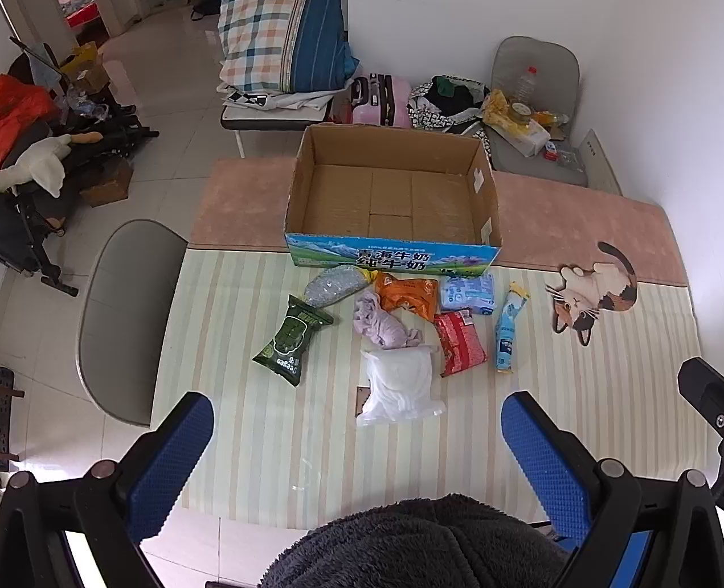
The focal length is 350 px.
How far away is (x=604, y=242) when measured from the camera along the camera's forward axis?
25.85 inches

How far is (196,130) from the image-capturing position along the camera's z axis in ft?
5.771

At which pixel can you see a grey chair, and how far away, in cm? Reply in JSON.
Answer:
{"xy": [125, 313], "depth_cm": 48.9}

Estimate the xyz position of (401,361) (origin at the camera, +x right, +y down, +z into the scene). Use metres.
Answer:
(0.057, 0.097, 0.494)

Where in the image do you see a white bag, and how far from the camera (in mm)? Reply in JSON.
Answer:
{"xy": [398, 387], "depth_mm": 477}

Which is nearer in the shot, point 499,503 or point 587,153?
point 499,503

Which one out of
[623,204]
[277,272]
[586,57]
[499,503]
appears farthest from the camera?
[586,57]

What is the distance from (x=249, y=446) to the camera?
1.590 feet

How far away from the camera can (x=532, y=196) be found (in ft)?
2.276

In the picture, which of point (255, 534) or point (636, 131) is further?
point (255, 534)

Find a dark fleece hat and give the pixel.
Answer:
(410, 569)

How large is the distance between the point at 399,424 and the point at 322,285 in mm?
252

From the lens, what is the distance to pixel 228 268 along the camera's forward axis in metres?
0.602

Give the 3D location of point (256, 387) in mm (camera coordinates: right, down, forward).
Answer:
(-166, 149, 523)

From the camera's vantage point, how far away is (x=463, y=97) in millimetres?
1212

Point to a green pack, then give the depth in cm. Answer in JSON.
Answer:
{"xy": [293, 340], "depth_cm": 51.1}

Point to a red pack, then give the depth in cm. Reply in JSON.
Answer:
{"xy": [459, 343], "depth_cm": 52.7}

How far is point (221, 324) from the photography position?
561 mm

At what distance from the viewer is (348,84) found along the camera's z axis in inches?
46.40

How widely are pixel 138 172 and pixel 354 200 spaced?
1.679m

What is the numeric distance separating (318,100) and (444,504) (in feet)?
4.264

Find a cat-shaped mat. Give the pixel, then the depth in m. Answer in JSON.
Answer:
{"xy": [590, 296], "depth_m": 0.603}

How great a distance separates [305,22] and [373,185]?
0.858 metres
